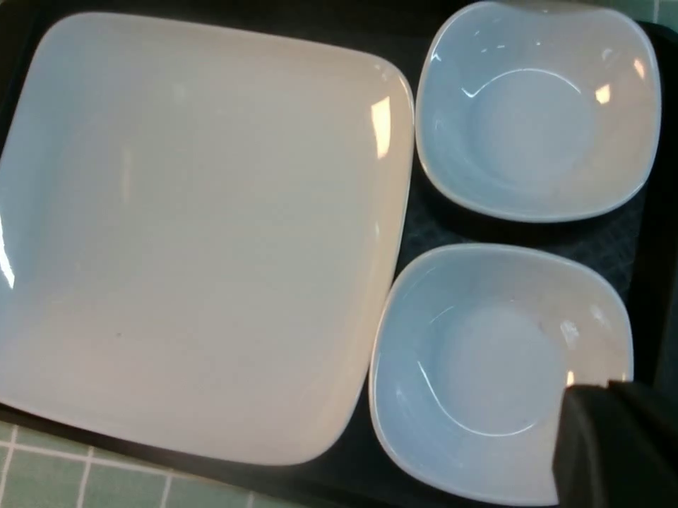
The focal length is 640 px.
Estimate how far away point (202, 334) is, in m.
0.360
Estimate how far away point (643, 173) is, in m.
0.327
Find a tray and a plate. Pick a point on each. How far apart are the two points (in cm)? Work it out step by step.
Tray: at (656, 245), depth ≈ 34.1 cm
Plate: at (176, 281), depth ≈ 36.8 cm
Offset in the image plane ≈ 26.4 cm
Depth offset = 36.8 − 34.1 = 2.7 cm
Distance = √(offset in the image plane² + depth offset²) = √(26.4² + 2.7²) = 26.5 cm
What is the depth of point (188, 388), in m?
0.353
